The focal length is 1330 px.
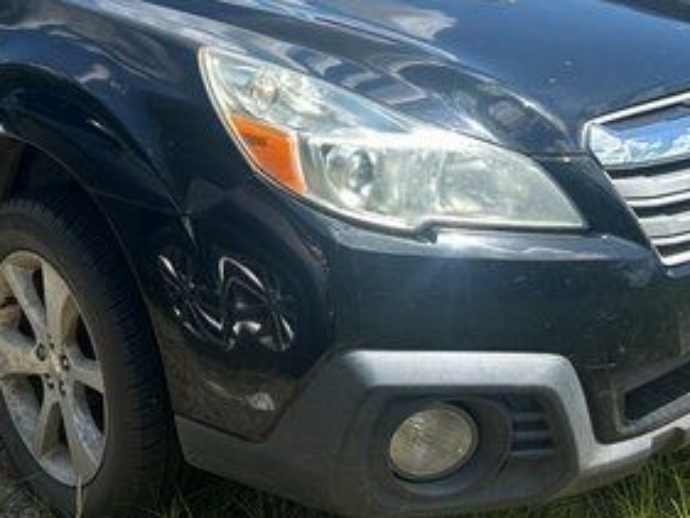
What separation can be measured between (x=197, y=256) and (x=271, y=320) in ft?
0.59

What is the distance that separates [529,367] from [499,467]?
20cm

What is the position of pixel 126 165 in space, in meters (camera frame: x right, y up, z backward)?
(-0.40, 0.17, -2.42)

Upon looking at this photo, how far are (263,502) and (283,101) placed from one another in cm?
97

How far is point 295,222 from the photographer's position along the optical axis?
2226mm

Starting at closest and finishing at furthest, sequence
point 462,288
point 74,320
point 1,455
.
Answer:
1. point 462,288
2. point 74,320
3. point 1,455

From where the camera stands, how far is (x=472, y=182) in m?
2.32

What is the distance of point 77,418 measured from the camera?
2.75m

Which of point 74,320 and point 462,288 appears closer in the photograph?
point 462,288

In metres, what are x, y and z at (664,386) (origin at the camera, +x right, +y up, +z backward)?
(0.59, -0.23, -2.55)

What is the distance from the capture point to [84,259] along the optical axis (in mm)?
2533

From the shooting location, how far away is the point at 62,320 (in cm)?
270

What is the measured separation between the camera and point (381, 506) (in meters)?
2.34

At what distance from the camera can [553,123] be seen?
2.41 m

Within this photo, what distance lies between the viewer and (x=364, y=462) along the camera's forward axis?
89.4 inches

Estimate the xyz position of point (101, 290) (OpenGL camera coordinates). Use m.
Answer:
(-0.46, -0.06, -2.51)

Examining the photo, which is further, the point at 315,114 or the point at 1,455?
the point at 1,455

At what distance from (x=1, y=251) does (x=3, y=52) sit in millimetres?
424

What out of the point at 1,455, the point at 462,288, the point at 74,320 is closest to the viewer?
the point at 462,288

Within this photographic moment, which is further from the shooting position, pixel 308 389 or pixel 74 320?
pixel 74 320

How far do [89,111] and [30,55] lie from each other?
0.84ft

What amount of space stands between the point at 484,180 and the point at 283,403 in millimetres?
517

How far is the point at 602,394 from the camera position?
2.39m
